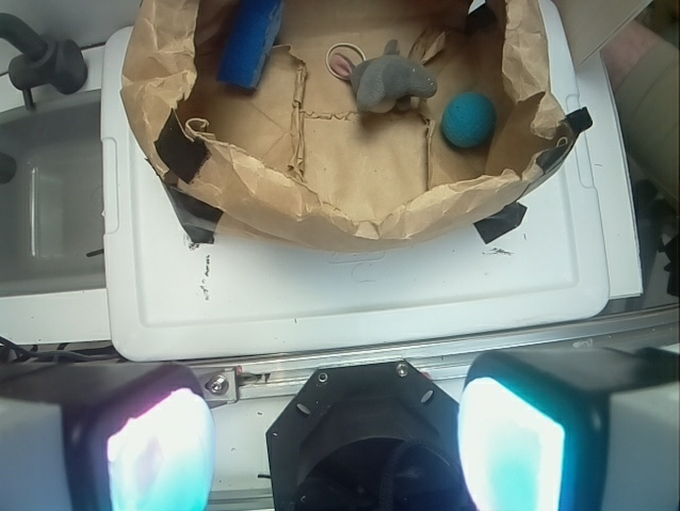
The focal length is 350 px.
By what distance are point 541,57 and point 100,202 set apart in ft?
1.114

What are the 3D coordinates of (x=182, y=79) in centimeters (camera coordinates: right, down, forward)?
(-8.8, -10.0, 19.0)

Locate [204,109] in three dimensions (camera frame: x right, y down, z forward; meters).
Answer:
(-0.113, -0.123, 0.287)

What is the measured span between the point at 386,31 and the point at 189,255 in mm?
251

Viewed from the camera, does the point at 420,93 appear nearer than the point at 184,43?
No

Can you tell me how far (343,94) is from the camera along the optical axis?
29.3 cm

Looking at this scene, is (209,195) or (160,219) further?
(160,219)

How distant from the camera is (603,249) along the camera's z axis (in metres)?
0.289

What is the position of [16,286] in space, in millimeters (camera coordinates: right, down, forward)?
(-290, 27, 281)

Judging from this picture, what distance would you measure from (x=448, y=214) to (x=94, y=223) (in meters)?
0.288

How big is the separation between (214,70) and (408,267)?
0.229 meters

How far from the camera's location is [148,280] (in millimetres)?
281

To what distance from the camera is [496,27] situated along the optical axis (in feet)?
0.888

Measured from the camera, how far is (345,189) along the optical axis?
0.287 meters

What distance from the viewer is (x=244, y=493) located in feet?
0.872

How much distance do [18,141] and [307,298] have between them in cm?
31.1

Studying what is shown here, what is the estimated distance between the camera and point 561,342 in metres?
0.281

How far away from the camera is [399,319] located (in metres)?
0.281

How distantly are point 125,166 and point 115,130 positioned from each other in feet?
0.116

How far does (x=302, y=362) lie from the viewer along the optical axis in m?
0.276

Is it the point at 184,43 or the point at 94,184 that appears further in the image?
the point at 94,184
